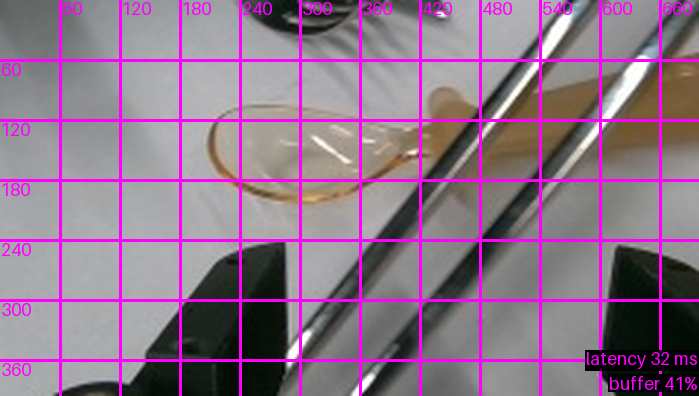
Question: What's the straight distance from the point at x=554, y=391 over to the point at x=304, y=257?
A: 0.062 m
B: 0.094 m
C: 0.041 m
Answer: A

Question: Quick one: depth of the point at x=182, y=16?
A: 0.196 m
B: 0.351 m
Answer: A

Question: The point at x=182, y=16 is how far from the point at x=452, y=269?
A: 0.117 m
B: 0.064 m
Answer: A

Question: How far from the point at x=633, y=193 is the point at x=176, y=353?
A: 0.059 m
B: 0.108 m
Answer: B

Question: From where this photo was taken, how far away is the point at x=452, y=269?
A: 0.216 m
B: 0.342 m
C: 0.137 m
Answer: C

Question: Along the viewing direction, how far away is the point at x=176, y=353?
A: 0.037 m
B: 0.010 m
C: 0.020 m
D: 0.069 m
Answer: D

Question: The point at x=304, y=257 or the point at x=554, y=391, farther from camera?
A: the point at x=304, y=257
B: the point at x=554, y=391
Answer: A

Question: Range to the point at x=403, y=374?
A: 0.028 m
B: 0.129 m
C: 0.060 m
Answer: B

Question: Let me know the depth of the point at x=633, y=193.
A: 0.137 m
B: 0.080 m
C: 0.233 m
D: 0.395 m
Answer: A

